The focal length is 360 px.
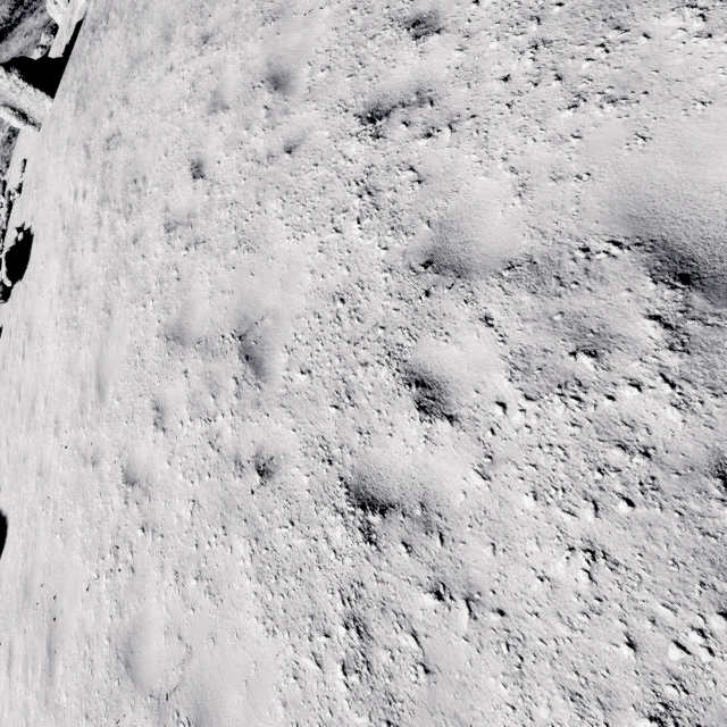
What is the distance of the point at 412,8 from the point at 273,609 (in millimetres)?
6711

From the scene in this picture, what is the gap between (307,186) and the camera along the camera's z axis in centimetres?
457

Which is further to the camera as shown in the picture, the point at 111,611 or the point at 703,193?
the point at 111,611

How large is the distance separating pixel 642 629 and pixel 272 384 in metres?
3.59

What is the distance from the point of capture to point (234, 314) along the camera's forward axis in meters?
4.80

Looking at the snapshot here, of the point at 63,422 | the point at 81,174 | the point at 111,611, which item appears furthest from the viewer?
the point at 81,174

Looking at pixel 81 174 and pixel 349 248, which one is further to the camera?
pixel 81 174

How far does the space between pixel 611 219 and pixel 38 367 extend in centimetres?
1221

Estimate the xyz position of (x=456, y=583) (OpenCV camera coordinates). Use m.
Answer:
(0.68, 1.62, 2.68)

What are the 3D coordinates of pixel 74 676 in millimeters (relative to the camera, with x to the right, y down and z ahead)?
(-4060, 4395, 5105)

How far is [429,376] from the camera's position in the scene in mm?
3139

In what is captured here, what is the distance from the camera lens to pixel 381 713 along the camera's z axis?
2762 millimetres

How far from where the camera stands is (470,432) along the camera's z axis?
9.37 ft

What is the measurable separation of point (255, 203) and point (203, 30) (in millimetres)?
5407

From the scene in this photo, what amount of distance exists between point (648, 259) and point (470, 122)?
2.10m

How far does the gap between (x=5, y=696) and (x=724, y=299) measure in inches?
450

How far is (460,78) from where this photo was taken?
3656 mm

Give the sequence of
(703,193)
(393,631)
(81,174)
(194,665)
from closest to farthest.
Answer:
(703,193)
(393,631)
(194,665)
(81,174)

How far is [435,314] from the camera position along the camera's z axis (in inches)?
127

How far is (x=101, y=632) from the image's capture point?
493 cm

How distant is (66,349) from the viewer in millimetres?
8188

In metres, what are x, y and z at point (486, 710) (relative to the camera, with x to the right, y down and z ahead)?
(0.82, 2.30, 2.41)

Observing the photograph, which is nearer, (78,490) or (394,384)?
(394,384)
